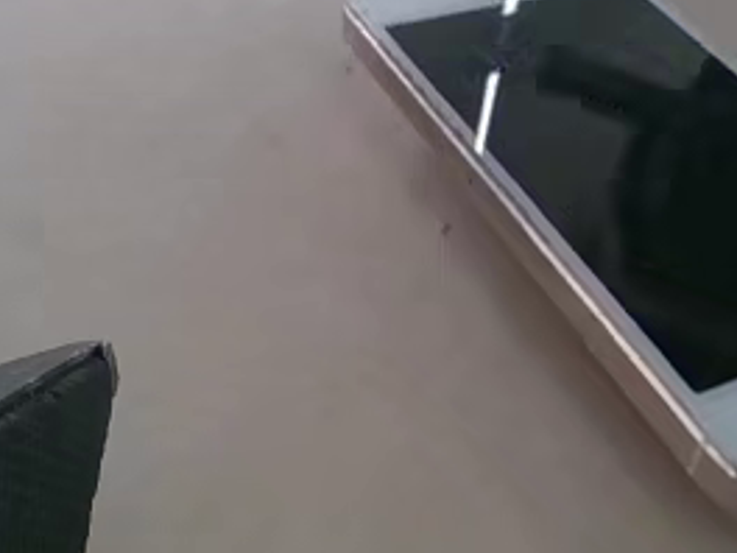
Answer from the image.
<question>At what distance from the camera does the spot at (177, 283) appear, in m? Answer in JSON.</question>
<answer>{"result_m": 0.164}</answer>
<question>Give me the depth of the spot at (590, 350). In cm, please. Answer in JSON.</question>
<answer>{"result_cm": 15.5}</answer>
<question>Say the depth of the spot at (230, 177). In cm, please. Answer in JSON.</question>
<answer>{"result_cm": 18.2}</answer>
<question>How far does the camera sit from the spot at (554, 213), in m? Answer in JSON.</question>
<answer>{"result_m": 0.160}</answer>
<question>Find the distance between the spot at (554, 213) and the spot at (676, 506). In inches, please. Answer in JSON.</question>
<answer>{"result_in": 1.8}</answer>
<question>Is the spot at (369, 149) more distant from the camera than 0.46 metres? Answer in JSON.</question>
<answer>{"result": false}</answer>
